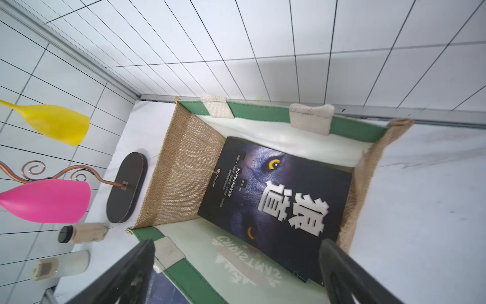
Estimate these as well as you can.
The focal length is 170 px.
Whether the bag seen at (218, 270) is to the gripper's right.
no
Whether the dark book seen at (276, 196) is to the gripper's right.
yes
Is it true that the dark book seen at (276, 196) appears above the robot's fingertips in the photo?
yes
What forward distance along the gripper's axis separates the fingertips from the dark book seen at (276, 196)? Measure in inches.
6.1 inches
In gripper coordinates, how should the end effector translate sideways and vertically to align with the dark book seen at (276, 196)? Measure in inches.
right: 2.5 inches, then down: 3.8 inches
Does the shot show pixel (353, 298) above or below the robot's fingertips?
below
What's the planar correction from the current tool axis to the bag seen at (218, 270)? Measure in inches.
left: 0.9 inches, then down: 5.1 inches
